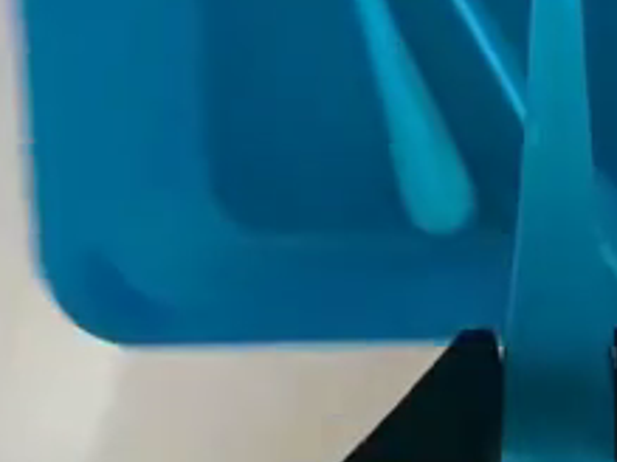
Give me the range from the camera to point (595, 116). Approx. 8.3 in.
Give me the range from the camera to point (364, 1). Approx. 8.5 in.
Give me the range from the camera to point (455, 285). Approx. 7.5 in.
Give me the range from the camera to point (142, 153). Approx. 8.2 in.
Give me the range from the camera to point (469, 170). Approx. 8.6 in.
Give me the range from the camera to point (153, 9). Approx. 8.3 in.
